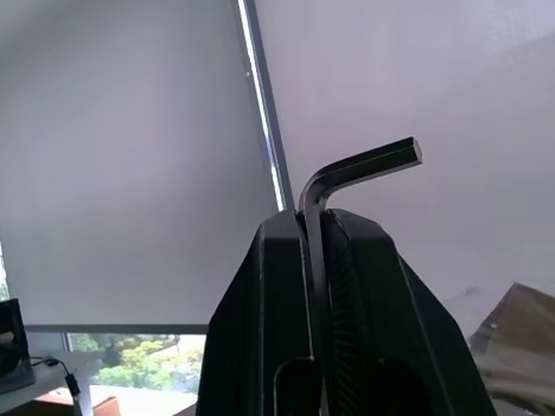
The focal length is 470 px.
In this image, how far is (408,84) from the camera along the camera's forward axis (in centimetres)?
72.6

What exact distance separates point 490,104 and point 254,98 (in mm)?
408

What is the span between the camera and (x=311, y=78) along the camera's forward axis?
809 mm

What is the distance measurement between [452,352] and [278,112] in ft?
2.65

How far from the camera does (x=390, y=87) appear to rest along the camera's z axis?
741 millimetres

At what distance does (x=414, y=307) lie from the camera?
68mm

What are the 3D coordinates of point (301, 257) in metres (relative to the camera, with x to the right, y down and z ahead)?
(0.004, 0.008, 0.074)

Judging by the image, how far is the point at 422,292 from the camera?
0.236 feet

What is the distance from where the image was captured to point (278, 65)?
0.84 m

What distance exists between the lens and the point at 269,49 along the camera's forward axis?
84.1 centimetres

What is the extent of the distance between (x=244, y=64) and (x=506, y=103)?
459 mm

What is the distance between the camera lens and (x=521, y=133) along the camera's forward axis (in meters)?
0.65

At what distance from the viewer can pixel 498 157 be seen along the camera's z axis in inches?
26.34

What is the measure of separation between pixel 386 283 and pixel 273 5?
2.765ft

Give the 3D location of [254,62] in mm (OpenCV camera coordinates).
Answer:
(-43, -267, 854)

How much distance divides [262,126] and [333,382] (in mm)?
823

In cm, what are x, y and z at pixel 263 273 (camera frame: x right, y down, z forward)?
(-0.2, 1.0, 7.0)
